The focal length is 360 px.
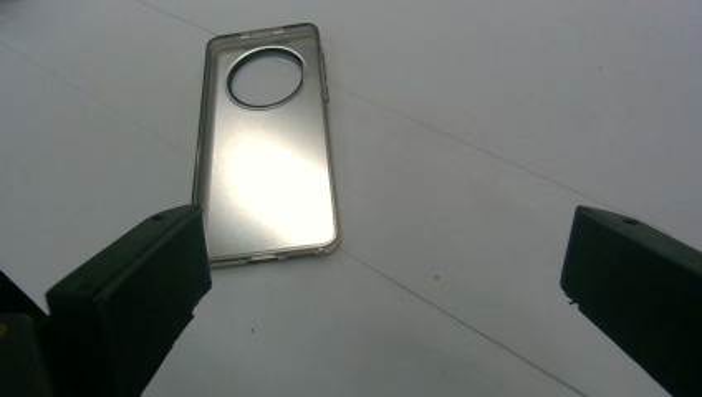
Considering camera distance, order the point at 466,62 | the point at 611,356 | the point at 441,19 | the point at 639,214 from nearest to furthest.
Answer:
1. the point at 611,356
2. the point at 639,214
3. the point at 466,62
4. the point at 441,19

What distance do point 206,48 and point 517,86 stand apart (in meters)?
0.215

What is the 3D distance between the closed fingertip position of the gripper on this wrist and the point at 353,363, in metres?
0.086

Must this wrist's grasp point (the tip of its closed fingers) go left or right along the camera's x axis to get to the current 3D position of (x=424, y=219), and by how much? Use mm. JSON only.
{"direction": "right", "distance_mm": 31}

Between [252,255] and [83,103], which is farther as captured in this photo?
[83,103]

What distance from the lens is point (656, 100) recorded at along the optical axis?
21.5 centimetres

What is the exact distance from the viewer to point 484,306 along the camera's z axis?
0.169 metres

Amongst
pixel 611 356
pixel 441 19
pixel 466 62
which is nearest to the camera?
pixel 611 356

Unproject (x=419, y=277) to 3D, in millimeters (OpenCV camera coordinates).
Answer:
(34, 39, 179)

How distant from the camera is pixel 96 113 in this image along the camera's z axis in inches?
9.72

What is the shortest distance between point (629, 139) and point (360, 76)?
16.5cm

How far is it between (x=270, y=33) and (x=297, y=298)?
19.4cm

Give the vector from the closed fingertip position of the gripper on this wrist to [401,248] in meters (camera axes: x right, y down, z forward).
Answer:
(0.018, 0.020, 0.074)

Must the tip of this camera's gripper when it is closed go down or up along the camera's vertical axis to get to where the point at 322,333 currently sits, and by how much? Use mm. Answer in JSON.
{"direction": "down", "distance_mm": 58}

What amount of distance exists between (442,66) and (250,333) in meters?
0.201

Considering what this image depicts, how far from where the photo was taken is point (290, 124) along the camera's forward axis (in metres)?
0.229

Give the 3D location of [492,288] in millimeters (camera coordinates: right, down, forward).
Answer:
(68, 44, 173)

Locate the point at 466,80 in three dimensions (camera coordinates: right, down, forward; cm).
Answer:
(7.5, -7.7, 23.4)

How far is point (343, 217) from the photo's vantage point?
0.646 ft

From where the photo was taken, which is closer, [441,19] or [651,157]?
[651,157]

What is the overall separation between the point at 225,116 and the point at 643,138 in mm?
251

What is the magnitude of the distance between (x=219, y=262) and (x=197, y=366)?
5.0 cm

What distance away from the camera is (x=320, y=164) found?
0.213 m

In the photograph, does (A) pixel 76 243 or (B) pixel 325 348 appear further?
(A) pixel 76 243

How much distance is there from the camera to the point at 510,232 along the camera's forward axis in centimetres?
18.5

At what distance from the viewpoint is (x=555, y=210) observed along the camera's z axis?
0.188m

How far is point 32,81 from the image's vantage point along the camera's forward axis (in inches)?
10.50
